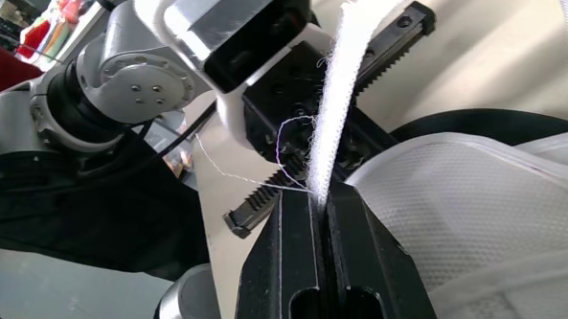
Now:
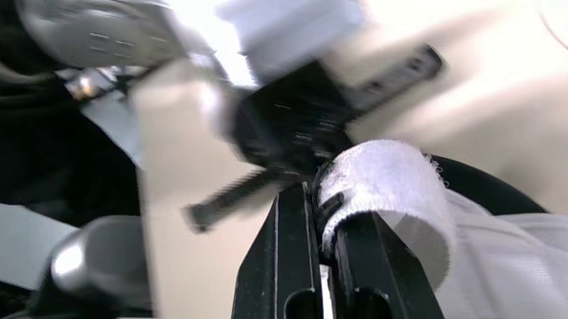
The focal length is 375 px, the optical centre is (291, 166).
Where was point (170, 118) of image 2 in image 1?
[222, 157]
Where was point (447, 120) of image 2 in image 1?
[475, 81]
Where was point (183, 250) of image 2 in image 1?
hidden
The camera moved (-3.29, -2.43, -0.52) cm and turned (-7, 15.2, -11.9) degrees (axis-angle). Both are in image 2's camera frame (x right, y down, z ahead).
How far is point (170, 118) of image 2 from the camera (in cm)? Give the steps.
Same point in image 1: (222, 157)
Lens distortion: small
With the camera's turn undone = (222, 157) rotated by (7, -15.2, 11.9) degrees = (119, 81)
Disparity in x = 119 - 170 = -51 px
Pixels from centre = 119 - 291 = -172 px
Depth = (focal length * move right - pixels from centre * move ahead) / disparity = (375 * (-3.29) - (-172) * (-0.52)) / (-51) = (-1233.75 - 89.44) / (-51) = -1323.19 / (-51) = 25.9 cm
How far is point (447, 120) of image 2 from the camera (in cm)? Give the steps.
Same point in image 1: (475, 81)
Lens distortion: small
With the camera's turn undone = (475, 81) rotated by (7, -15.2, 11.9) degrees = (384, 70)
Disparity in x = 384 - 447 = -63 px
Pixels from centre = 384 - 291 = 93 px
Depth = (focal length * move right - pixels from centre * move ahead) / disparity = (375 * (-3.29) - 93 * (-0.52)) / (-63) = (-1233.75 - (-48.36)) / (-63) = -1185.39 / (-63) = 18.8 cm
